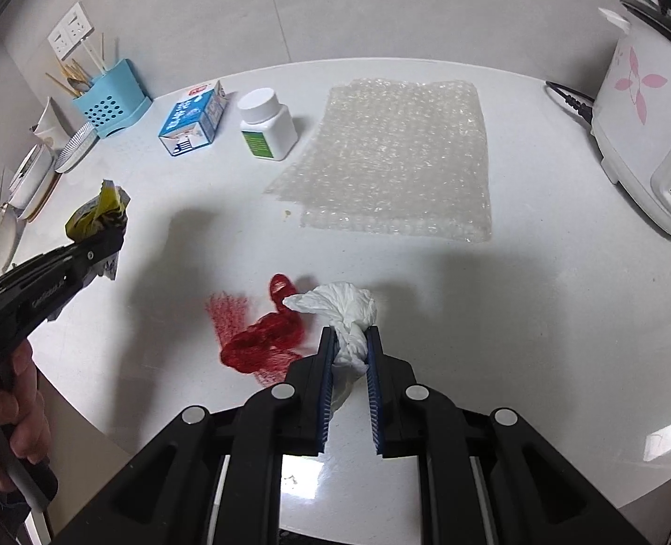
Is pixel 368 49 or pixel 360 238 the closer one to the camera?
pixel 360 238

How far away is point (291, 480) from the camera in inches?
6.20

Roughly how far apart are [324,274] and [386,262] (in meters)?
0.047

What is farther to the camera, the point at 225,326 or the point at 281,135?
the point at 281,135

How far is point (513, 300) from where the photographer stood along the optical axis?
0.181 m

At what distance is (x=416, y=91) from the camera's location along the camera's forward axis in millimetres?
290

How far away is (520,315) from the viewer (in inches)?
6.90

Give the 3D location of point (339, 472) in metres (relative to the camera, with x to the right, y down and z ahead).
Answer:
(0.000, 0.130, 0.156)

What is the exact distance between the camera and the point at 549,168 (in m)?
0.221

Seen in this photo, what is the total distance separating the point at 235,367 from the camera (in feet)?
0.606

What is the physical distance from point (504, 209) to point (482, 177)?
38 millimetres

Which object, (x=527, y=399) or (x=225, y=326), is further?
(x=225, y=326)

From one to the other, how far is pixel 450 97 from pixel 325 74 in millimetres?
180

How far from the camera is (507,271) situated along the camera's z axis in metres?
0.190

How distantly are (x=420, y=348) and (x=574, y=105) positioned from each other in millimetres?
359

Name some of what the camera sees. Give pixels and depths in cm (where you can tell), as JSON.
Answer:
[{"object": "red mesh net", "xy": [261, 331]}, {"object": "crumpled white tissue", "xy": [345, 312], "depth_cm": 12.8}, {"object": "rice cooker", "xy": [650, 124]}]

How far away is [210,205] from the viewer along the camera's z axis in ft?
0.875

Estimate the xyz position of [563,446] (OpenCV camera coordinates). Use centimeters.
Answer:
(15.9, 12.6, 12.9)
